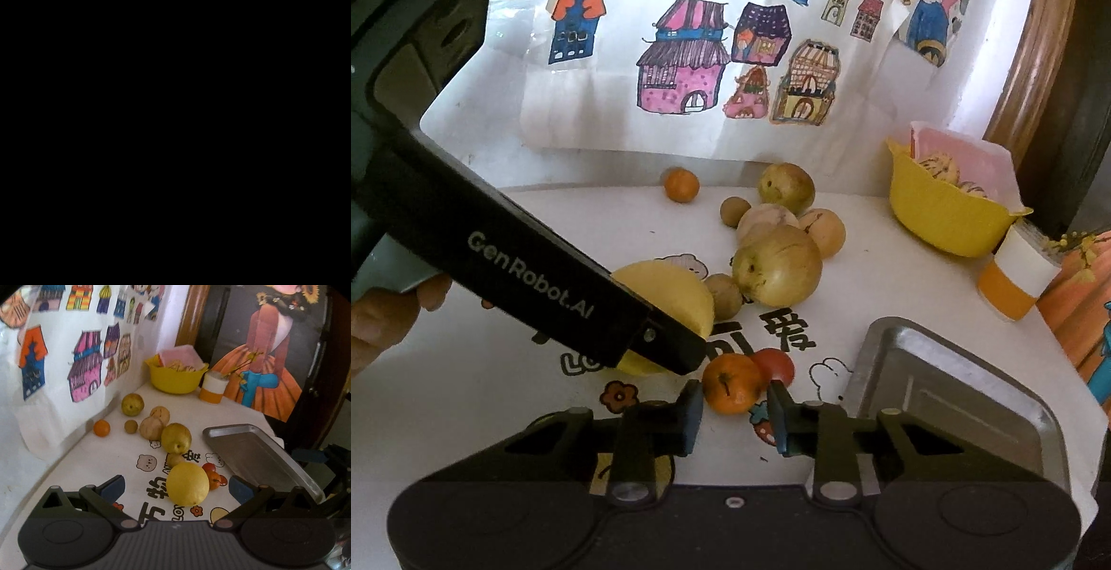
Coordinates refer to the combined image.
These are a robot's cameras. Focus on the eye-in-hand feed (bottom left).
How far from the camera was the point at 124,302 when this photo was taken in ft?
0.717

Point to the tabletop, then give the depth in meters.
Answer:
(98, 458), 0.240 meters

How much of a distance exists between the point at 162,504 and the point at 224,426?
10.44 inches

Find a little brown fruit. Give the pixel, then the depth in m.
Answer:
(131, 426), 0.304 m

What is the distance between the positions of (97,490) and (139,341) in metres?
0.425

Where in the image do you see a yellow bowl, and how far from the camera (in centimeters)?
(174, 377), 45.5 centimeters

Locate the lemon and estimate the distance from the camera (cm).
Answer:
(188, 486), 18.6 cm

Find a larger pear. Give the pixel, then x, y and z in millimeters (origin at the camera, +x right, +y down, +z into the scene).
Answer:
[176, 438], at (0, 2, 263)

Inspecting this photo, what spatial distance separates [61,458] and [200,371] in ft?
1.426

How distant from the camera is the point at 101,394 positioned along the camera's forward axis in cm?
27.0

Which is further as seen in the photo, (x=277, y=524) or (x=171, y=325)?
(x=171, y=325)

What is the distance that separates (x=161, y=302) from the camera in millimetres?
412

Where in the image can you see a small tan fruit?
(176, 460)

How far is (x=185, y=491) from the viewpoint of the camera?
0.607 feet

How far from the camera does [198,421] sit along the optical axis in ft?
1.372

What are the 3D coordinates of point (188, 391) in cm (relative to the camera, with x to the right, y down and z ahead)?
(3.9, -15.1, 52.3)

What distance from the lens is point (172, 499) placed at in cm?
19.4

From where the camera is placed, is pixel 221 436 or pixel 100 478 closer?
pixel 100 478

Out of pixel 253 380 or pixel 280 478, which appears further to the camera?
pixel 253 380

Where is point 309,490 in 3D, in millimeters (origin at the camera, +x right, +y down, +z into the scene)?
(304, 121, 264)

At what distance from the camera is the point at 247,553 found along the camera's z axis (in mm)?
39

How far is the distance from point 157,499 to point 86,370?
0.718ft

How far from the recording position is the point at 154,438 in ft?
0.986
